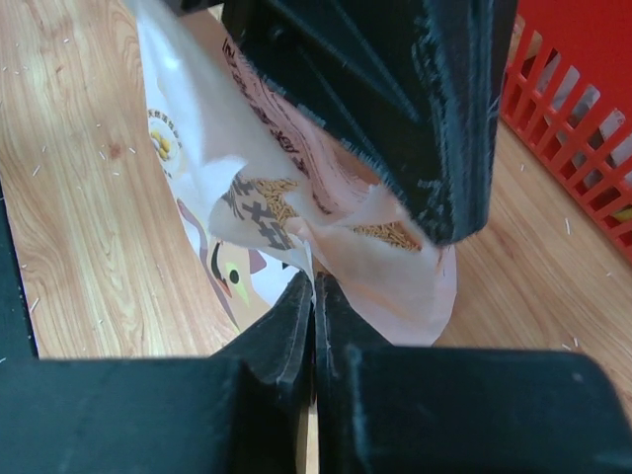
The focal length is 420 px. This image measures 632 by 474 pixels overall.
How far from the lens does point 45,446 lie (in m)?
0.030

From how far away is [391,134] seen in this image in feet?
0.353

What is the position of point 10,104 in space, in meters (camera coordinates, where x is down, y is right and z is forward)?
(-0.137, -0.316, 0.430)

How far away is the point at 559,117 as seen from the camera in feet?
0.856

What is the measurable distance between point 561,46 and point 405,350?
0.252 metres

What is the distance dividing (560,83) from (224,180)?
0.219 metres

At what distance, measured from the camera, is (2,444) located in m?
0.030

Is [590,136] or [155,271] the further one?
[155,271]

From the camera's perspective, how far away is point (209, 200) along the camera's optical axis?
125 mm

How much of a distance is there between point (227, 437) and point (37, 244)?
0.417 metres

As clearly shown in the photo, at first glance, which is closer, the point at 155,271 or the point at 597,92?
the point at 597,92

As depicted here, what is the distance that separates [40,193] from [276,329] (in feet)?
1.280

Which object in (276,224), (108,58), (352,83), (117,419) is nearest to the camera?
(117,419)

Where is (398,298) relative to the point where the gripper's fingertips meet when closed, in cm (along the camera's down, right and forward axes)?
(0.6, 3.8, 1.1)

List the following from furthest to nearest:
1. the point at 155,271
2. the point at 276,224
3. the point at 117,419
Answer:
the point at 155,271 → the point at 276,224 → the point at 117,419

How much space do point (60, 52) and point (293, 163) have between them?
0.445 meters

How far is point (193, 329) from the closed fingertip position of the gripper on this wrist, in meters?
0.206

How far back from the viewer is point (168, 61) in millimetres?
113

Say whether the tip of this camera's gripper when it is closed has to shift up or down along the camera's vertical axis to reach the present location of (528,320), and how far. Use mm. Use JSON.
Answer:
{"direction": "down", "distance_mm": 41}

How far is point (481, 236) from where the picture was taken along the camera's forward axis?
0.317 meters

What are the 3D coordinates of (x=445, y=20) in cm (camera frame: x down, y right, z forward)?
(-4.0, 2.4, 7.7)

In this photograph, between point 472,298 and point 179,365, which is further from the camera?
point 472,298

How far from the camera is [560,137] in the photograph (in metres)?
0.278

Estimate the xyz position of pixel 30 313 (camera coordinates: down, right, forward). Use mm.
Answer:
(65, -241, 352)

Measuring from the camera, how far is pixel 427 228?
4.60 inches

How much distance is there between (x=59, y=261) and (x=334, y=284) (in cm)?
32.5

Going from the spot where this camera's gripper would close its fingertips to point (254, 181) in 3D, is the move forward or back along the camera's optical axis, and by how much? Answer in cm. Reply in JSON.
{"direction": "back", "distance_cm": 2.6}
